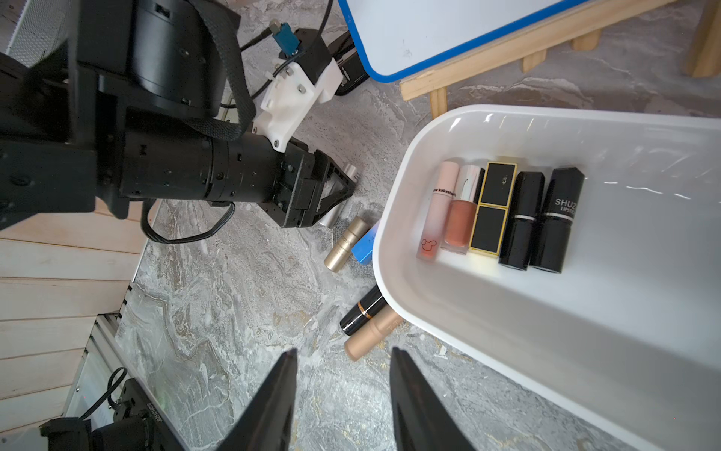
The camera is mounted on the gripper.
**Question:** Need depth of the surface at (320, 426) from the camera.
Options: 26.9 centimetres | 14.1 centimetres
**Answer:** 26.9 centimetres

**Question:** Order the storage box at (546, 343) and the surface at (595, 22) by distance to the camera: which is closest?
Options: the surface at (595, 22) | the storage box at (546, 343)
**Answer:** the surface at (595, 22)

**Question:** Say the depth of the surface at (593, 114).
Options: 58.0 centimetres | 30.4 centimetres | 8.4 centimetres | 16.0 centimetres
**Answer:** 16.0 centimetres

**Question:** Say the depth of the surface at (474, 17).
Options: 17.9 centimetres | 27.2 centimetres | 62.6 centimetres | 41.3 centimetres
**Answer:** 17.9 centimetres

